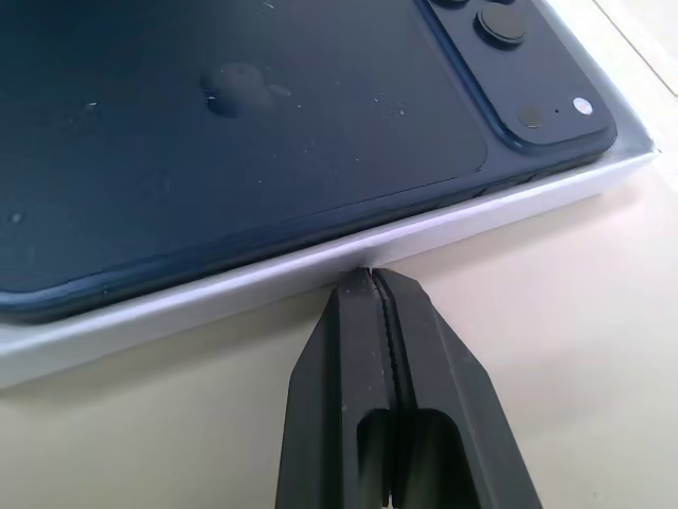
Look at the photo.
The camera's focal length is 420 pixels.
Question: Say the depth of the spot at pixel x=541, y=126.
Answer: 10.7 centimeters

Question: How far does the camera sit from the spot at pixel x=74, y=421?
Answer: 8.5 centimeters

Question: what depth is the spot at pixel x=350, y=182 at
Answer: 8.8 centimeters

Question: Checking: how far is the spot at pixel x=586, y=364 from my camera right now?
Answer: 11.2 centimeters

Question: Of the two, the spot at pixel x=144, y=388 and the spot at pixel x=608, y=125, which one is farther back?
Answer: the spot at pixel x=608, y=125

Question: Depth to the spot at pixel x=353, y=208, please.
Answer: 8.6 centimeters

